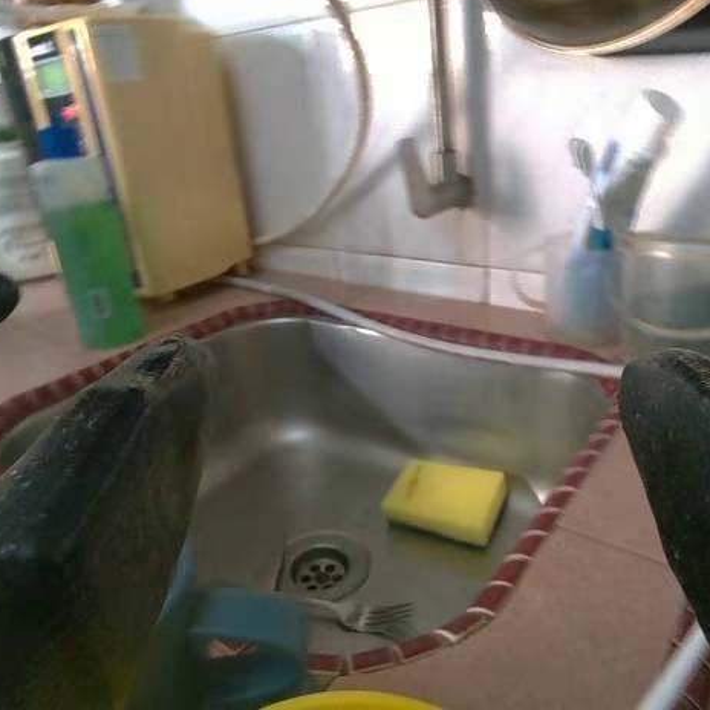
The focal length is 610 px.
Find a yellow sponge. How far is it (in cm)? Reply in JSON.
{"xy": [455, 502], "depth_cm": 53.0}
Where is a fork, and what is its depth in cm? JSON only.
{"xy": [387, 622], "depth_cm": 45.7}
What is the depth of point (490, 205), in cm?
56.7
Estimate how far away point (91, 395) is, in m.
0.07
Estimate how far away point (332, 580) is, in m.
0.51
